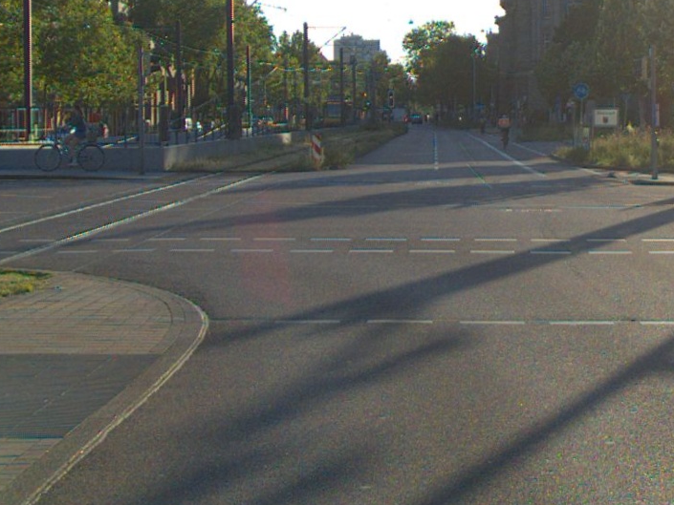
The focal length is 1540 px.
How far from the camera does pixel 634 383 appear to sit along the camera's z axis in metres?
9.06

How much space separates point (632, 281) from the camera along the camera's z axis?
14.7 m

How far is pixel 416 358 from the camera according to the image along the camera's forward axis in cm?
1006

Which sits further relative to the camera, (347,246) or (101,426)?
(347,246)

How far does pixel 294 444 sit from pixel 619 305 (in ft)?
19.6

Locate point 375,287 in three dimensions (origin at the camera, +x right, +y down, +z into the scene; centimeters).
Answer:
(36, 30, 1424)

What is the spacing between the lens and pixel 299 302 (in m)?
13.1

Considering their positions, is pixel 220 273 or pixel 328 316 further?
pixel 220 273

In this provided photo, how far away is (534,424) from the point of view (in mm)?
7846

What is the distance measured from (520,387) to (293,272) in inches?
276

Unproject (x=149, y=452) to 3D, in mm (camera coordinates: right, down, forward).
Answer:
(-858, 876, 7385)

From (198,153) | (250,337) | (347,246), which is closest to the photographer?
(250,337)

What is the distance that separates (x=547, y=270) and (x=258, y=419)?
8.03m

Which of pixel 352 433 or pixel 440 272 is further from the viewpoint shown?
pixel 440 272

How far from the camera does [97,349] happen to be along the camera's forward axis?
10602mm

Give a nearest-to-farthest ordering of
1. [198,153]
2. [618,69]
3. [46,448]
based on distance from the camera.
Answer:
[46,448]
[198,153]
[618,69]

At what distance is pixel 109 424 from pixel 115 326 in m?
3.77

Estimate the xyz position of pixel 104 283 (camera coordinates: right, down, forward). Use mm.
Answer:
(-2174, 263, 14934)

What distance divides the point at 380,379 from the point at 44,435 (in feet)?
7.61

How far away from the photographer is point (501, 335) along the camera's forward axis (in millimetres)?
11042

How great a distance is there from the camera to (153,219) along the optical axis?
24632 mm

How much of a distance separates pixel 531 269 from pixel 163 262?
4.01 meters

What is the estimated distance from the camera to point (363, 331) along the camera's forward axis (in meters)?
11.3
